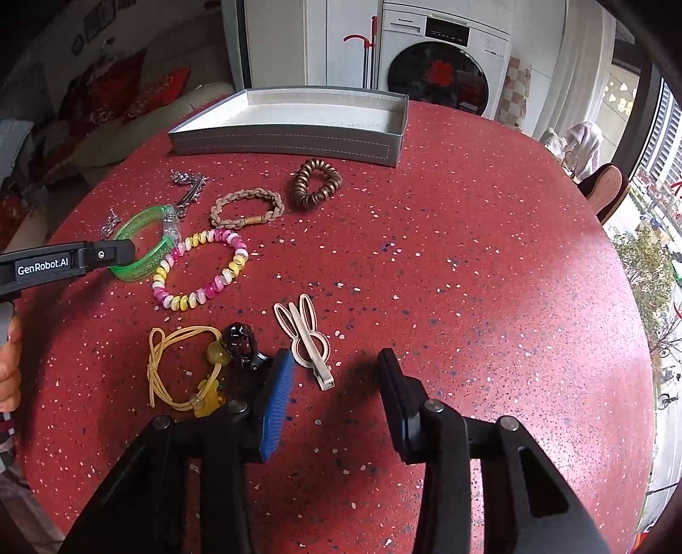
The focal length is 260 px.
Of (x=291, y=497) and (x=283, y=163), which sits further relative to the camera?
(x=283, y=163)

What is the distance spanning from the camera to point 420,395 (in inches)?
3.37

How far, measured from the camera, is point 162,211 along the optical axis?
7.44 inches

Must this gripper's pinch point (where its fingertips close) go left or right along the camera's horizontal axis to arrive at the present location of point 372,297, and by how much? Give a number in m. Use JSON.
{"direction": "right", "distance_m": 0.022}

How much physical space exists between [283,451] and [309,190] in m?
0.192

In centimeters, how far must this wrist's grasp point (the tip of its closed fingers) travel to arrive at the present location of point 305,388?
2.0

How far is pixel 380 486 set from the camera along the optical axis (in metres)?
0.095

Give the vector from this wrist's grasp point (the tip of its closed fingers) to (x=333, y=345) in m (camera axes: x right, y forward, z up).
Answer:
(-0.001, 0.006, 0.008)

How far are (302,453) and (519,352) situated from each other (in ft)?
0.450

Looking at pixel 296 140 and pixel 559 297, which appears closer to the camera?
pixel 559 297

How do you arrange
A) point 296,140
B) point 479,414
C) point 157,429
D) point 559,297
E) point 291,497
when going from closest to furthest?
point 157,429, point 291,497, point 479,414, point 559,297, point 296,140

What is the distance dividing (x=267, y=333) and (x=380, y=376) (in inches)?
2.59

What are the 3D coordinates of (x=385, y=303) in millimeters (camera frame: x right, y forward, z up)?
(30, 150, -7)

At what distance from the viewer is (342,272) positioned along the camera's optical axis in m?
0.163

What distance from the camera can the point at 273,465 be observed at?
0.329 feet

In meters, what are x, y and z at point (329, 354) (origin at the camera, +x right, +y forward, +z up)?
(-0.002, 0.133, -0.033)

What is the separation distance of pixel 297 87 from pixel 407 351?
448 mm

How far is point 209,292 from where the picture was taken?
0.479 feet

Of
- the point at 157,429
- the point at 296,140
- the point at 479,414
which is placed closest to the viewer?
the point at 157,429

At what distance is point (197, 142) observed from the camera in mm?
253

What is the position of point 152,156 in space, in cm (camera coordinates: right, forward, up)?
(-28.3, 29.7, 21.1)

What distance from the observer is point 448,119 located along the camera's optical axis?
1.170ft

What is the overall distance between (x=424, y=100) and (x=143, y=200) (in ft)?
4.229

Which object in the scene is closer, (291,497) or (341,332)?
(291,497)

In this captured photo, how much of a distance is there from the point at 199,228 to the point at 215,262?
0.046 m

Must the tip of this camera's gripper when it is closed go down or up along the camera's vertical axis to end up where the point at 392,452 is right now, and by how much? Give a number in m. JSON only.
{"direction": "down", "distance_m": 0.039}

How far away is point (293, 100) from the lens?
36.6cm
